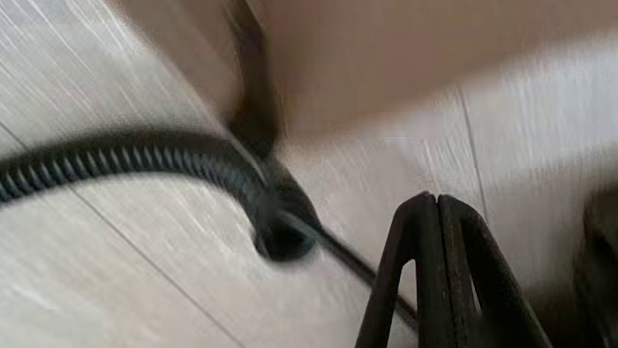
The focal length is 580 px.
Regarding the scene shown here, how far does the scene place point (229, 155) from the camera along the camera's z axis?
32.7 cm

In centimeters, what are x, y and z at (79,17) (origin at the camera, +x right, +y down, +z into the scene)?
(-10.1, -6.8, 27.6)

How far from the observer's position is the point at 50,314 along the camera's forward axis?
0.456 m

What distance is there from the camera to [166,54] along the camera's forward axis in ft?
0.950

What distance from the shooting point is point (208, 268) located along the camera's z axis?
1.399ft

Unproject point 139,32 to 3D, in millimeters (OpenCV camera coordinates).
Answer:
(-77, -64, 281)

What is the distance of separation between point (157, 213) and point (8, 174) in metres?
0.085

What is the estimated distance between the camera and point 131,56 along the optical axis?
0.953ft

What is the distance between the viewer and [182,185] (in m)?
0.366

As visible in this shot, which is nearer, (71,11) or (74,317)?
(71,11)

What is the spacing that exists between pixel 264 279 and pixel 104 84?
200mm

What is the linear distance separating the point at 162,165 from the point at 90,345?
247mm

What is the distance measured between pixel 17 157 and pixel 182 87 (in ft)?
0.348

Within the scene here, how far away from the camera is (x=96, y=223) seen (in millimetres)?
383

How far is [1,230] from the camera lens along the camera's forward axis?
15.05 inches

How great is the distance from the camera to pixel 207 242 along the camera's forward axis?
406 millimetres

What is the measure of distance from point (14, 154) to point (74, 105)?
0.175ft

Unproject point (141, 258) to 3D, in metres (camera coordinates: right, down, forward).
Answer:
(-0.117, 0.061, 0.414)

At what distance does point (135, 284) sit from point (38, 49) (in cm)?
20.4
